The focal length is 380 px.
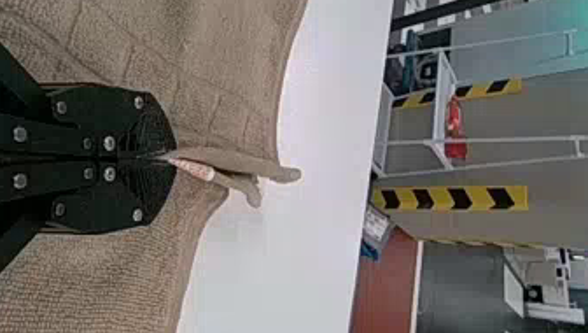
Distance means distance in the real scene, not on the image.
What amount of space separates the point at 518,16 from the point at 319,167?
7.845 feet

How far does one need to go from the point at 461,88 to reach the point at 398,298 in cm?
139.0

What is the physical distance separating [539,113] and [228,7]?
203.8cm

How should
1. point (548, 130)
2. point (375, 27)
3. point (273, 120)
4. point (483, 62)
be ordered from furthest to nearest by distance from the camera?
point (483, 62) → point (548, 130) → point (375, 27) → point (273, 120)

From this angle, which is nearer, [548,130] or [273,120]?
[273,120]

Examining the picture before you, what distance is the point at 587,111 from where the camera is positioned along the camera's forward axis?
1.72 metres

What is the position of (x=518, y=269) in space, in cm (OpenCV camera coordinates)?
(397.4, 180.9, 662.2)

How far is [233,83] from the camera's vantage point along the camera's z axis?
254 mm

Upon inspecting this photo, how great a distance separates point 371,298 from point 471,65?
1.47 m

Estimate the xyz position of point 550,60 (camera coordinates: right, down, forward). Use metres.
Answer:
(1.273, -0.526, 1.827)

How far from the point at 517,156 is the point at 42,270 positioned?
2.03m

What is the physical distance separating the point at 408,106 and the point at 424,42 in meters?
0.50

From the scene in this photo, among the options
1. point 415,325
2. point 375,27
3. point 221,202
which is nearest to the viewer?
point 221,202

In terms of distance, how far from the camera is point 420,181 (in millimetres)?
2046

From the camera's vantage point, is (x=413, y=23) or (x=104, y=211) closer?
(x=104, y=211)

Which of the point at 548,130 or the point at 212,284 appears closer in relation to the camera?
the point at 212,284

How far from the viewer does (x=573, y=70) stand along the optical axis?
6.023 feet

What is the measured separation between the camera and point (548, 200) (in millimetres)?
1674

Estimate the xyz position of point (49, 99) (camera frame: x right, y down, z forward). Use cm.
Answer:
(-8.7, -2.4, 13.5)

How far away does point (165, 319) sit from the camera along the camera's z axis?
0.20 m

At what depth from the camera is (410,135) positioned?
7.251 feet

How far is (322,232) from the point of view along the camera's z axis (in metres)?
0.34

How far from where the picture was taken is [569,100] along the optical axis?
178.1cm
